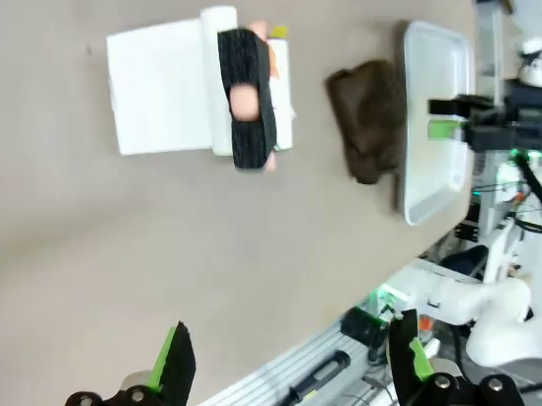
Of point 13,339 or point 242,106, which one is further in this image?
point 13,339

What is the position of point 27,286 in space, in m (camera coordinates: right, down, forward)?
(-0.209, 0.071, 0.252)

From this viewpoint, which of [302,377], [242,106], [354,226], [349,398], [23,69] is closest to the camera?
[242,106]

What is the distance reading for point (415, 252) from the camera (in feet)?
2.343

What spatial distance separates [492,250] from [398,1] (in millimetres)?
1695

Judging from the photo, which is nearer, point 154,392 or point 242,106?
point 154,392

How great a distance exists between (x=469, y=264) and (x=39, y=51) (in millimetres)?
2435

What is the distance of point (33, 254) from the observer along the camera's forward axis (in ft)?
0.830

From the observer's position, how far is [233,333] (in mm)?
424

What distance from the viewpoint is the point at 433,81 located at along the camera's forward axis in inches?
24.23

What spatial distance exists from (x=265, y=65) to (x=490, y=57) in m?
1.778

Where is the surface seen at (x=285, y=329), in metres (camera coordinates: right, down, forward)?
(0.022, 0.180, 0.487)

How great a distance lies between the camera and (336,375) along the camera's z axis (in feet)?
2.761

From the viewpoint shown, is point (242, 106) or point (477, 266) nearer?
point (242, 106)

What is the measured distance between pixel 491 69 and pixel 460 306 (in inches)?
50.42

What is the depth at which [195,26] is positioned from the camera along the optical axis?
0.242 m

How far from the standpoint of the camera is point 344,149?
18.88 inches

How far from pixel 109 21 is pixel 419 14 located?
53.0 cm

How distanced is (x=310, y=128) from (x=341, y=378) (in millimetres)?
755

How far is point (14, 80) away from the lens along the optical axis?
0.703 feet

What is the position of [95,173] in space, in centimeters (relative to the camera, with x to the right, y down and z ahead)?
(-14.8, -2.5, 27.8)

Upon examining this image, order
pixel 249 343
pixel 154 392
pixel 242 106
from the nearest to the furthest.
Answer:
pixel 154 392
pixel 242 106
pixel 249 343

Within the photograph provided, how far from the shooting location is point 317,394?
83.2 cm
